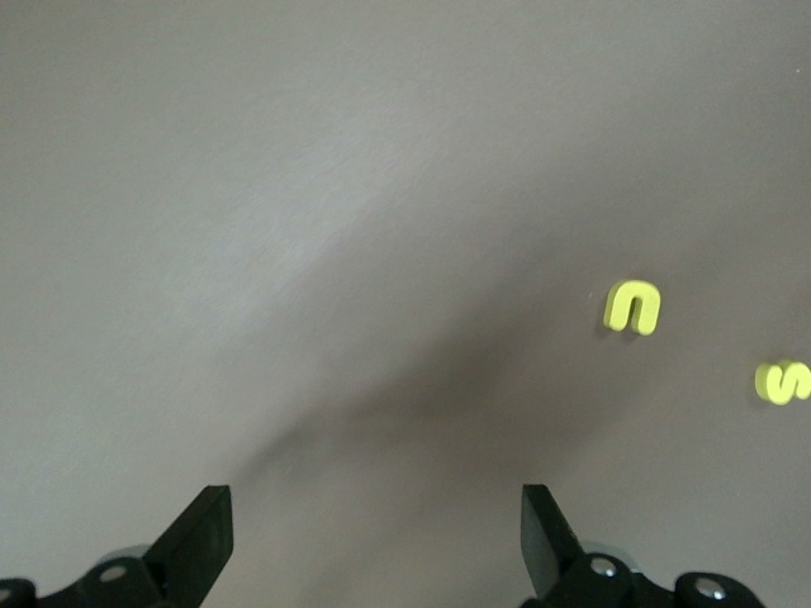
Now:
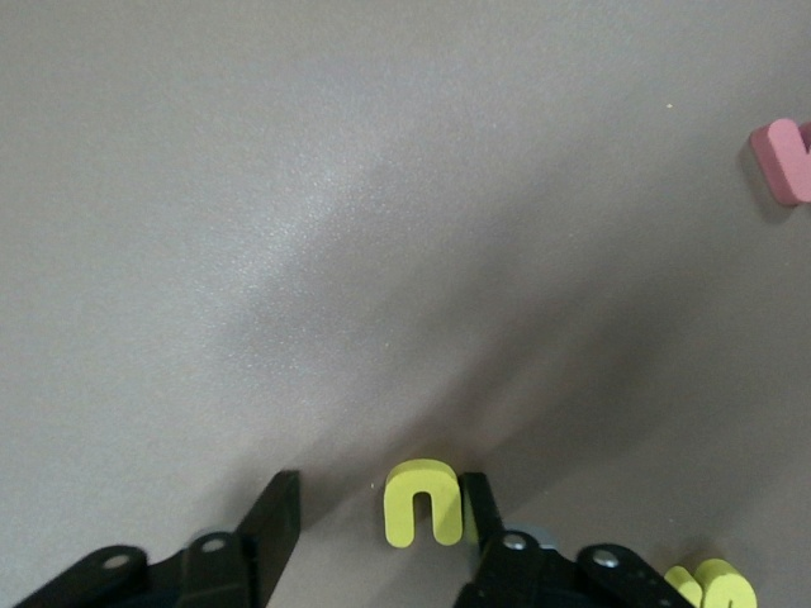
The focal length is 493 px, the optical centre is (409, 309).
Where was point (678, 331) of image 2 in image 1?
[783, 213]
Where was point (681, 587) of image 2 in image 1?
[768, 374]
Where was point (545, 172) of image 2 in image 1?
[718, 105]
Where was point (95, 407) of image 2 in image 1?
[422, 225]
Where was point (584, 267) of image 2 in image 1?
[734, 168]
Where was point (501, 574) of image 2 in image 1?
on the gripper
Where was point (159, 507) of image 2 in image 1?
[454, 297]
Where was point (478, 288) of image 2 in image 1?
[670, 173]
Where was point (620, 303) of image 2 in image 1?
[752, 192]
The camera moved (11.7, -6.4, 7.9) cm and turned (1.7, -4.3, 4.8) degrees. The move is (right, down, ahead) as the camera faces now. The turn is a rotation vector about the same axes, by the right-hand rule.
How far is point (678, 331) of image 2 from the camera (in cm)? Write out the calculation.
In image 1: (783, 213)
Lens distortion: small
With the camera's turn undone = (783, 213) rotated by (-1.7, 4.3, -4.8) degrees = (833, 188)
Shift in x = 833 - 678 = 155 px
Pixels from centre = 833 - 409 = 424 px
Depth = (focal length * move right - pixels from centre * move ahead) / shift = (493 * 11.7 - 424 * 7.9) / 155 = (5768.1 - 3349.6) / 155 = 2418.5 / 155 = 15.6 cm
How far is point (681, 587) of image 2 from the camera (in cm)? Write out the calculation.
In image 1: (768, 374)
Lens distortion: small
With the camera's turn undone = (768, 374) rotated by (-1.7, 4.3, -4.8) degrees = (835, 359)
Shift in y = 359 - 587 = -228 px
Pixels from centre = 359 - 309 = 50 px
Depth = (focal length * move down - pixels from centre * move ahead) / shift = (493 * (-6.4) - 50 * 7.9) / (-228) = (-3155.2 - 395) / (-228) = -3550.2 / (-228) = 15.6 cm
